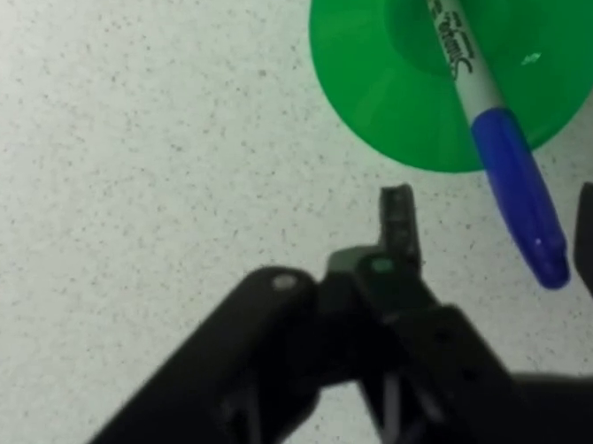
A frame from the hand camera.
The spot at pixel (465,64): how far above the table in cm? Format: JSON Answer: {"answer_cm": 6.6}
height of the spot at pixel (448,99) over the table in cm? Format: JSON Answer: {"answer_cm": 6.3}
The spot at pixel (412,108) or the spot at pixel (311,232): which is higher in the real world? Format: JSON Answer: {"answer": "spot at pixel (412,108)"}
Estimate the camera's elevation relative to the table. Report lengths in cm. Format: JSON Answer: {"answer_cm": 25.3}
